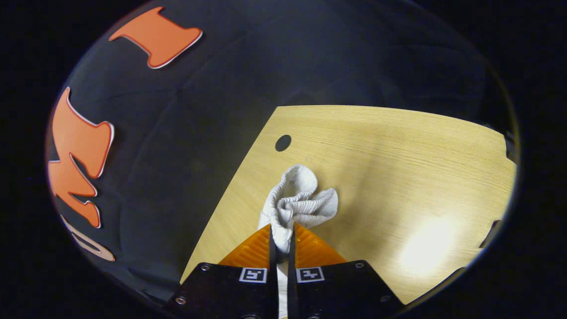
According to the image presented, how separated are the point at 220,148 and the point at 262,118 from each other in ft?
0.579

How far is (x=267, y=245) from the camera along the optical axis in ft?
0.323

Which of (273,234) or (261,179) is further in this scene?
(261,179)

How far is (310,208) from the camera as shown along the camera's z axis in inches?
6.56

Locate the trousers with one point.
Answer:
(303, 199)

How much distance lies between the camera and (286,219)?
140 mm

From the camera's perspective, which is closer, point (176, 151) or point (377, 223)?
point (377, 223)

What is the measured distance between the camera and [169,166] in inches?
14.80

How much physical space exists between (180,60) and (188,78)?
2.95 inches

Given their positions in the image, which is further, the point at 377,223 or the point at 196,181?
the point at 196,181

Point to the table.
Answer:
(382,149)

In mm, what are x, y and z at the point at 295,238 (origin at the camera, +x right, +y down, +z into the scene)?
(10, 70, 110)

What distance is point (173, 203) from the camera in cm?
41.2

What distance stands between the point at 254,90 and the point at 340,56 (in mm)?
355

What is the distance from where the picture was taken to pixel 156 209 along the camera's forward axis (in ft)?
1.231

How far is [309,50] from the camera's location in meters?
0.442

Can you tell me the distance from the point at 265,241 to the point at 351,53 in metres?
0.648

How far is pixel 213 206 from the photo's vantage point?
513 mm

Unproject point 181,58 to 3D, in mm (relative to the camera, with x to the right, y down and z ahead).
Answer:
(-281, -321, 283)
